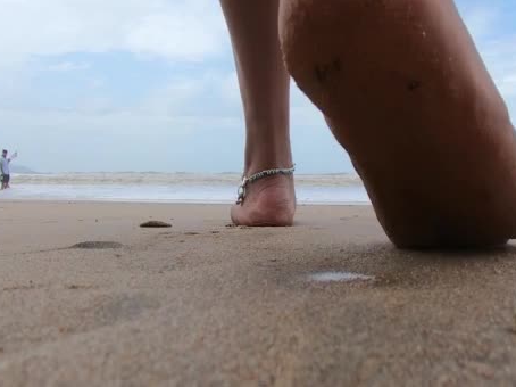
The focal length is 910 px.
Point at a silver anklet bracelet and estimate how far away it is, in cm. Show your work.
Position in the image: (257, 178)
Endpoints: (238, 191), (293, 164)
Size in pixels = sqrt((293 - 238)^2 + (191 - 164)^2) = 61 px
Physical size: about 7.0 cm
Depth = focal length * physical size / size in pixels = 910 * 7.0 / 61 = 104.4 cm
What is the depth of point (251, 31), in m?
0.906
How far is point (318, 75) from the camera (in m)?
0.567
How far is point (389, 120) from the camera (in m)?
0.584
